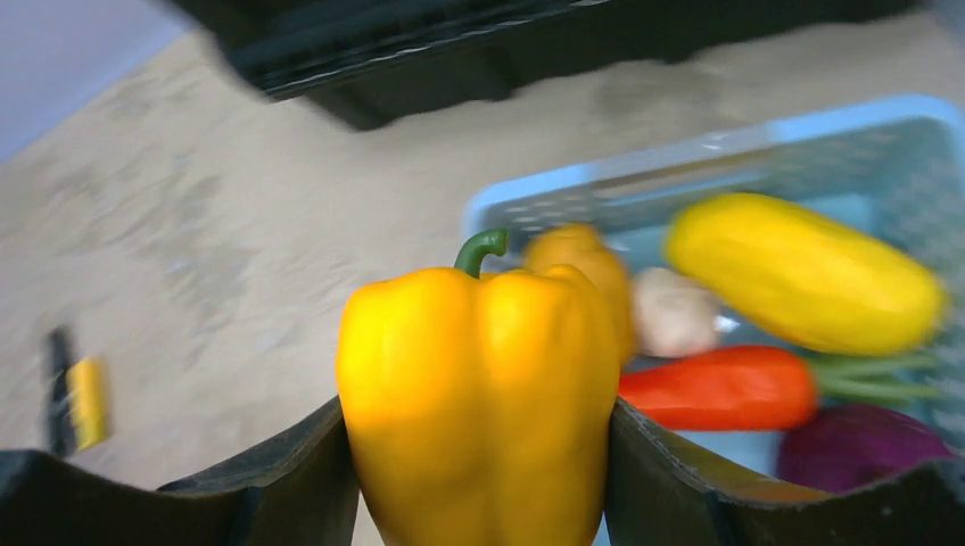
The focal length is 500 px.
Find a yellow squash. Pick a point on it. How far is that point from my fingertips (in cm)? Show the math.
Where the fingertips would meet: at (483, 401), depth ~ 14.6 cm
Yellow squash: at (822, 284), depth ~ 21.3 cm
Ahead = object depth - fingertip depth = 21.3 - 14.6 = 6.7 cm
Right of the fingertips ~ 14.6 cm
Down from the fingertips ~ -3.3 cm
Distance = sqrt(ahead**2 + right**2 + down**2) = sqrt(6.7**2 + 14.6**2 + (-3.3)**2) = 16.4 cm
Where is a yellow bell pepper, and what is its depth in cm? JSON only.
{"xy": [477, 370], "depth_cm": 10.0}
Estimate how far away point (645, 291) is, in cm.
26.1
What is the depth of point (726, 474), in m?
0.08
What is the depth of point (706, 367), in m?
0.24
